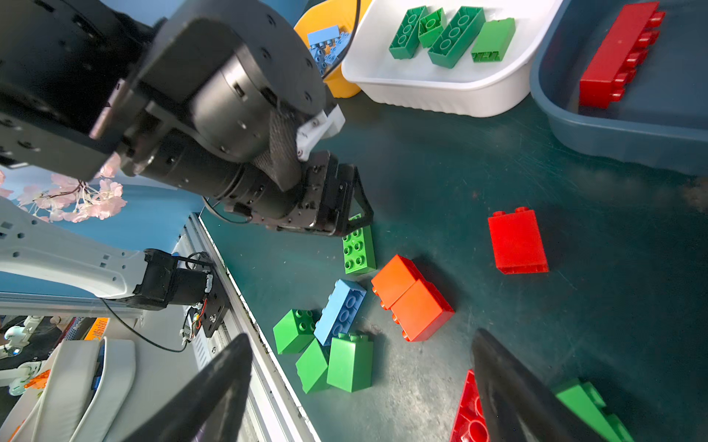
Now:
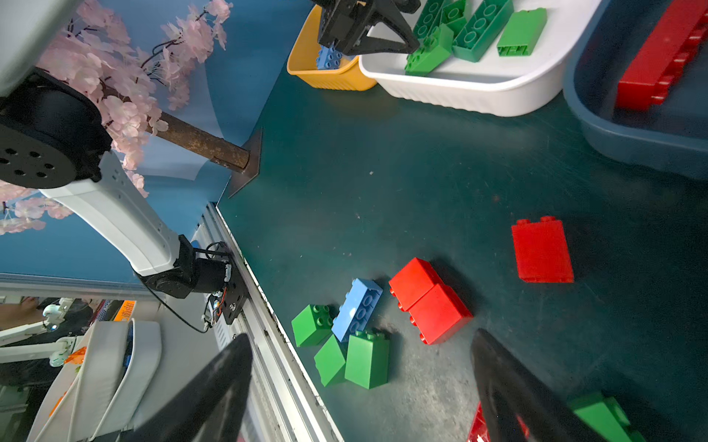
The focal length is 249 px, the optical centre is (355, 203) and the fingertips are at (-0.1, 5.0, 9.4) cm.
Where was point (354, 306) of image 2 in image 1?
[336, 308]
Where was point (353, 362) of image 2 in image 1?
[335, 366]
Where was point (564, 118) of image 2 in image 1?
[533, 116]
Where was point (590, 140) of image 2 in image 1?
[558, 134]
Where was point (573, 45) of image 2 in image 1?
[538, 45]
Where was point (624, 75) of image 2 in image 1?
[584, 74]
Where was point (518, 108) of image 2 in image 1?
[492, 109]
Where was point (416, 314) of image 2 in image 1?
[398, 311]
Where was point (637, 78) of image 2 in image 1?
[596, 76]
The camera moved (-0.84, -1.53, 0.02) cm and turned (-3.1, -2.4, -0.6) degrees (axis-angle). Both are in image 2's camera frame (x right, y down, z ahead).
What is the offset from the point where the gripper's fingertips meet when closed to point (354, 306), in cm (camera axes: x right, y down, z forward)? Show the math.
Match in image 1: (336, 308)
Lens distortion: small
Corrected for the turn = (336, 308) rotated by (3.1, 2.4, 0.6) degrees = (346, 292)
Parallax in y = 292 - 306 = -14 px
Pixels from centre = 292 - 203 = 89 px
Depth = (focal length · move down - pixels from centre · move ahead) / parallax = (249 · (-1.53) - 89 · 0.02) / (-14) = (-380.97 - 1.78) / (-14) = -382.75 / (-14) = 27.3 cm
Right of the camera ≈ -0.2 cm
Down from the camera ≈ 10.6 cm
Offset = (right, down, depth) - fingertips = (-0.2, 10.6, 27.3) - (-0.1, 5.0, 9.4) = (-0.1, 5.6, 17.9) cm
If I closed now, would that point be between the fingertips? no
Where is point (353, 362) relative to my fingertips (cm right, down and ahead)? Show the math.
Match in image 1: (335, 366)
Lens distortion: small
Corrected for the turn = (335, 366) rotated by (3.1, 2.4, 0.6) degrees = (344, 347)
Parallax in y = 347 - 362 = -15 px
Pixels from centre = 347 - 203 = 144 px
Depth = (focal length · move down - pixels from centre · move ahead) / parallax = (249 · (-1.53) - 144 · 0.02) / (-15) = (-380.97 - 2.88) / (-15) = -383.85 / (-15) = 25.6 cm
Right of the camera ≈ -0.3 cm
Down from the camera ≈ 15.4 cm
Offset = (right, down, depth) - fingertips = (-0.3, 15.4, 25.6) - (-0.1, 5.0, 9.4) = (-0.2, 10.4, 16.2) cm
If I closed now, would that point be between the fingertips? no
